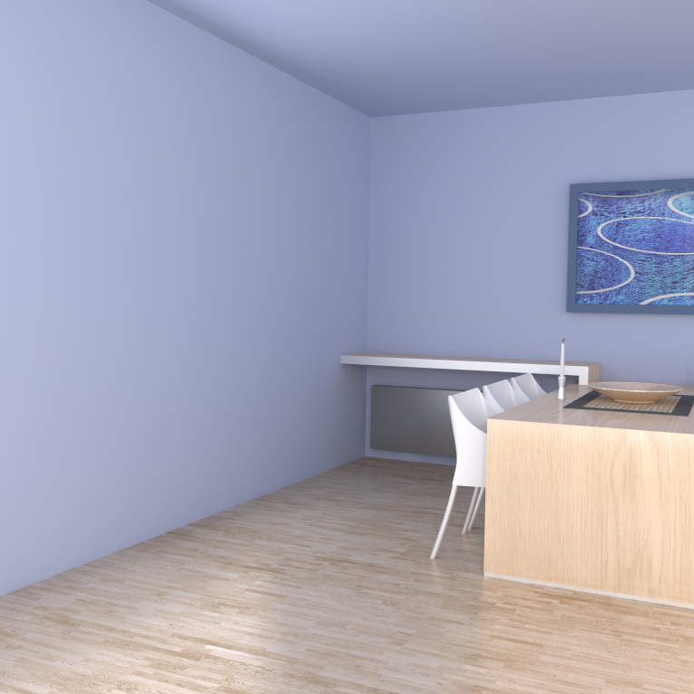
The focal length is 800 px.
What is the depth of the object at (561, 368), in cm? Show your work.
Edge pixels: (563, 338), (560, 399)
Real size: about 34.1 cm
Size in the image = sqrt((563 - 560)^2 + (399 - 338)^2) = 61 px
Depth = focal length * real size / size in the image = 800 * 34.1 / 61 = 447.2 cm
